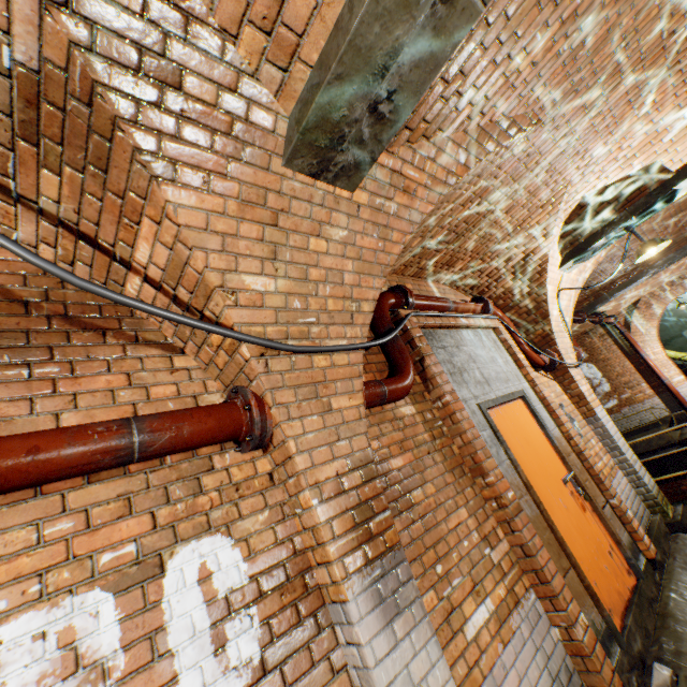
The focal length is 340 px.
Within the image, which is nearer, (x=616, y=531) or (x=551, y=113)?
(x=551, y=113)

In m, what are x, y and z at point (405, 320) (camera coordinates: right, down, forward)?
(0.60, -0.22, 3.32)

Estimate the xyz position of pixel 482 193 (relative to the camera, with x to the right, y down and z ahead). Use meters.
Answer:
(1.49, -1.60, 3.67)

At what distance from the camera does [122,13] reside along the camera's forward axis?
1.29 m

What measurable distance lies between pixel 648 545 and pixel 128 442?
5437 millimetres

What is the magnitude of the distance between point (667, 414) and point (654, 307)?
3.70 metres

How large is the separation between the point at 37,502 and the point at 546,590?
11.0 ft

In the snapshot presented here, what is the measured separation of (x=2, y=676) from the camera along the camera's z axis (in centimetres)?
112

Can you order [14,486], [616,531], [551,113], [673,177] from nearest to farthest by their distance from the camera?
1. [14,486]
2. [551,113]
3. [616,531]
4. [673,177]

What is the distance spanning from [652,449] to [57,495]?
1482cm

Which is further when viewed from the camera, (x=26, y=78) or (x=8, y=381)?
(x=8, y=381)

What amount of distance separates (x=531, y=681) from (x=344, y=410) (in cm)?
218

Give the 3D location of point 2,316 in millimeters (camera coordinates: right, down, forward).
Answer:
(-1669, -134, 1683)

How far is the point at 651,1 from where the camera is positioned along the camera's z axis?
2475 millimetres

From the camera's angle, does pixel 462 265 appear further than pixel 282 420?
Yes

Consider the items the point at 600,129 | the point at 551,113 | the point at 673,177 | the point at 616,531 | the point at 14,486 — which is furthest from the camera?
the point at 673,177

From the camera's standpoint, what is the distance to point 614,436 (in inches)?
207

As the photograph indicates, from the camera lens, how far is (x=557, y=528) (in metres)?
3.29

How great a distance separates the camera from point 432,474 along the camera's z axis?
279 cm

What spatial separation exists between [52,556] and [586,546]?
4.27 metres

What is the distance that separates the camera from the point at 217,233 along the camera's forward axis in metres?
1.75

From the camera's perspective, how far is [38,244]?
1.88 m

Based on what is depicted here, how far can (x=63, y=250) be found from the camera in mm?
1891
